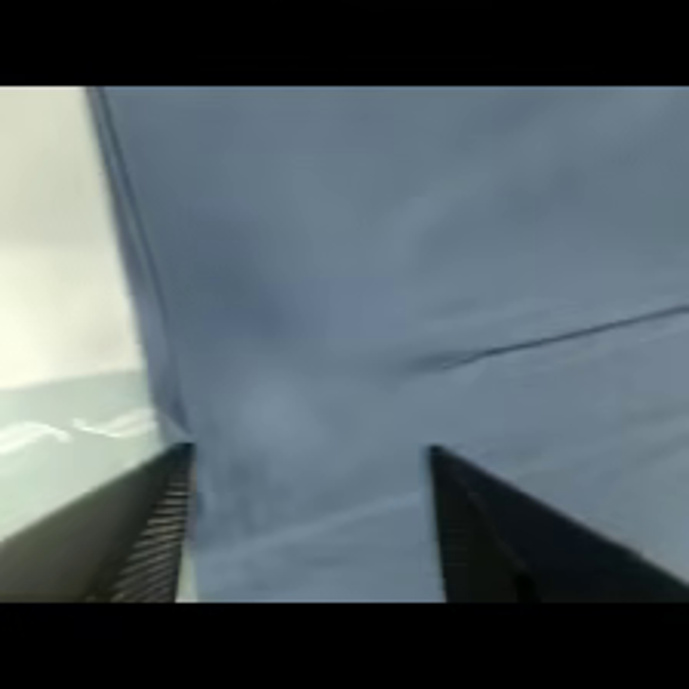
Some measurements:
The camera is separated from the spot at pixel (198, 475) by 23.7 cm.
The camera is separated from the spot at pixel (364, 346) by 22.5 cm.
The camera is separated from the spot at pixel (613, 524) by 31.4 cm.
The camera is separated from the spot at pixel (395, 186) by 19.8 cm.
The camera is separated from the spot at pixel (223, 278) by 20.0 cm.
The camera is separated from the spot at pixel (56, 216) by 17.9 cm.
